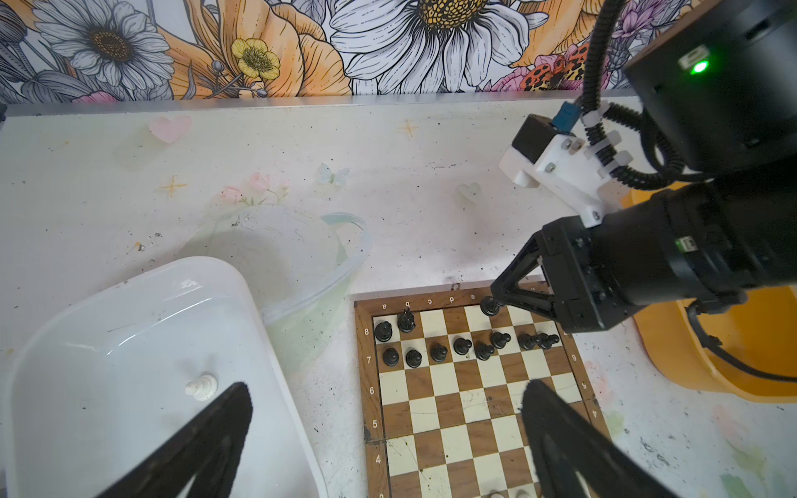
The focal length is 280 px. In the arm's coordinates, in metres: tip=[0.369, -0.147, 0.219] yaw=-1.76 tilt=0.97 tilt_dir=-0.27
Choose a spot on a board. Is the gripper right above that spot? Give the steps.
Board: pixel (446, 445)
Going straight down, the gripper lands at: (362, 403)
Error right in the picture: about 0.078 m
Error up in the picture: about -0.032 m
Picture right, in the arm's axes = (cos(yaw), sin(yaw)) = (cos(-1.76), sin(-1.76)) = (-0.188, -0.982)
Picture up, in the arm's axes = (-sin(yaw), cos(yaw)) = (0.982, -0.188)
Move = error right * picture right + error up * picture up = 0.078 * (-0.188, -0.982) + (-0.032) * (0.982, -0.188) = (-0.046, -0.071) m
New position = tip + move = (0.369, -0.147) + (-0.046, -0.071) = (0.323, -0.218) m
Length of the move = sqrt((-0.046)^2 + (-0.071)^2) = 0.085 m
Lined up (within 0.02 m)? 0.085 >= 0.02, so no
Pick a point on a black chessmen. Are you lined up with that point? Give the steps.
Black chessmen: pixel (383, 330)
Going straight down, the gripper lands at: (362, 403)
Error right in the picture: about 0.017 m
Error up in the picture: about 0.058 m
Picture right, in the arm's axes = (cos(yaw), sin(yaw)) = (cos(-1.76), sin(-1.76)) = (-0.188, -0.982)
Picture up, in the arm's axes = (-sin(yaw), cos(yaw)) = (0.982, -0.188)
Move = error right * picture right + error up * picture up = 0.017 * (-0.188, -0.982) + 0.058 * (0.982, -0.188) = (0.054, -0.028) m
New position = tip + move = (0.369, -0.147) + (0.054, -0.028) = (0.423, -0.175) m
Length of the move = sqrt(0.054^2 + (-0.028)^2) = 0.061 m
Lined up (within 0.02 m)? 0.061 >= 0.02, so no
